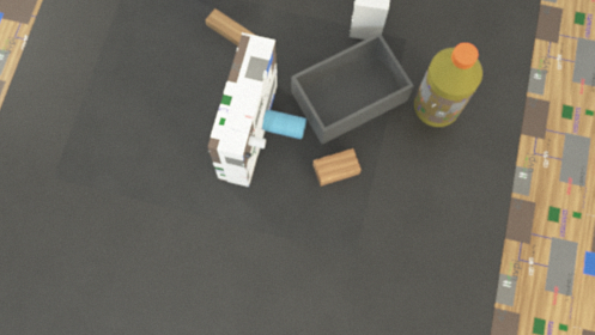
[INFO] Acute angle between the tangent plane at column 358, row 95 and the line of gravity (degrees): 90
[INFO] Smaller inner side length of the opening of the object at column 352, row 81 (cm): 8.6
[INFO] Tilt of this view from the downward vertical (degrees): 17
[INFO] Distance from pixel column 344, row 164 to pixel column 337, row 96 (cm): 11.3
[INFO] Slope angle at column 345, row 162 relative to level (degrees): 0
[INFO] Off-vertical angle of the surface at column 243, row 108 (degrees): 90
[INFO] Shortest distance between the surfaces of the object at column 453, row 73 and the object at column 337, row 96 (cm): 1.0
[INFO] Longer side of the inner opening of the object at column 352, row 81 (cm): 13.6
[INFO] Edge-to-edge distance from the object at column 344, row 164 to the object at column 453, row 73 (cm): 11.5
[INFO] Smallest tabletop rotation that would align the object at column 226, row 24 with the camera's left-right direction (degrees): 36
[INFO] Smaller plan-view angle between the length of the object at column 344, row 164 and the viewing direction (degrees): 69
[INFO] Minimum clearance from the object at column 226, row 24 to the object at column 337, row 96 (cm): 8.6
